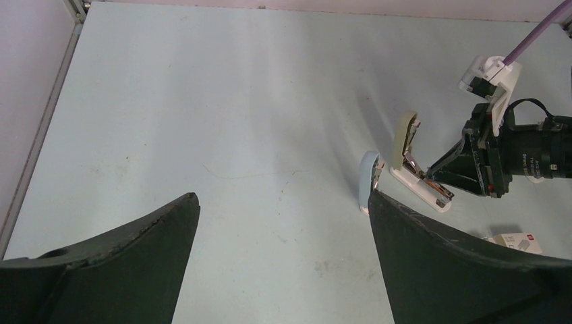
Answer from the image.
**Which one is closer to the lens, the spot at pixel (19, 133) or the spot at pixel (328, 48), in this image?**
The spot at pixel (19, 133).

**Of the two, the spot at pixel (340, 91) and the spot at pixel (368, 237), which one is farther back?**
The spot at pixel (340, 91).

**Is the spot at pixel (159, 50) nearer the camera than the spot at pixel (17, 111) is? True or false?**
False.

